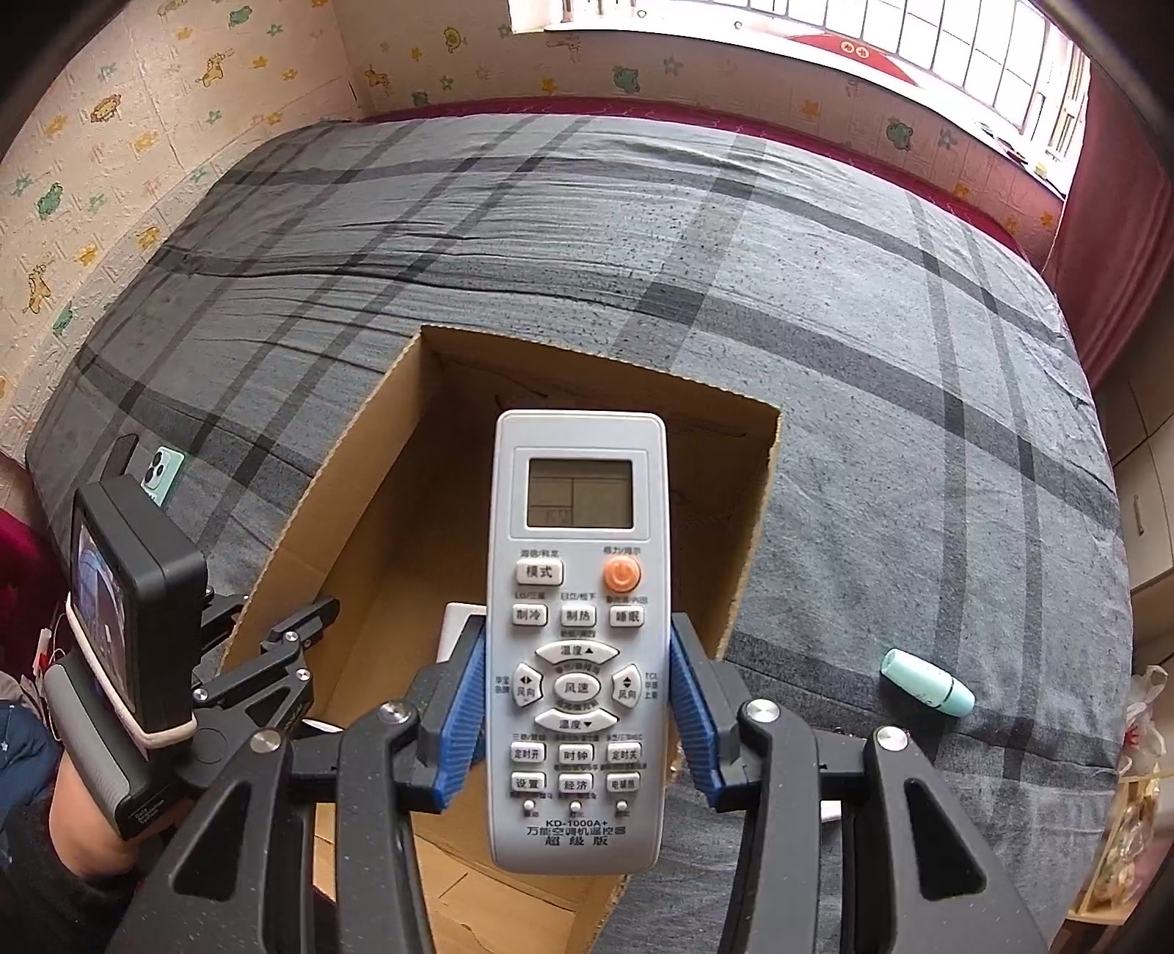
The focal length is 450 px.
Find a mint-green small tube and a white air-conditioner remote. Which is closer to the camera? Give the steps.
Mint-green small tube: at (929, 682), depth ≈ 21.9 cm
White air-conditioner remote: at (581, 637), depth ≈ 10.8 cm
Compare the depths: 10.8 < 21.9
Closer to the camera: white air-conditioner remote
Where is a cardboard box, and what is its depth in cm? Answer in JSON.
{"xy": [353, 498], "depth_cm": 23.5}
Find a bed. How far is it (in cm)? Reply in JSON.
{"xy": [880, 442], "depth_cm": 31.9}
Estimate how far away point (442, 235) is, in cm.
49.2
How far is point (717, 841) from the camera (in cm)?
21.0
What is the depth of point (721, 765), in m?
0.068
